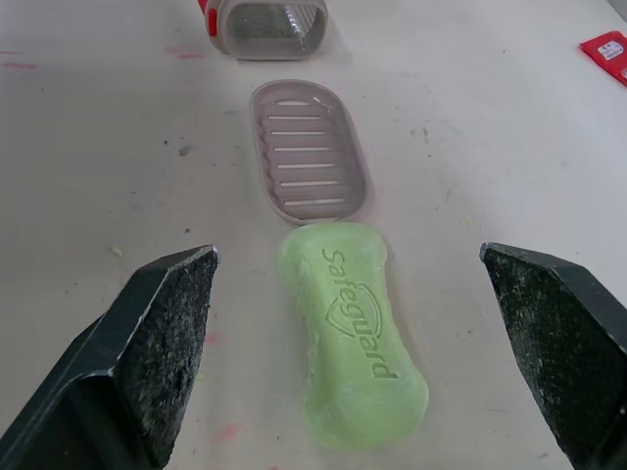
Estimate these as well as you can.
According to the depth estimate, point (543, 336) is 7.6 cm from the camera.
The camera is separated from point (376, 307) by 15.6 cm.
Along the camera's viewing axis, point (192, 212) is 18.5 cm out.
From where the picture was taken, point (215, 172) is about 20.0 cm away.
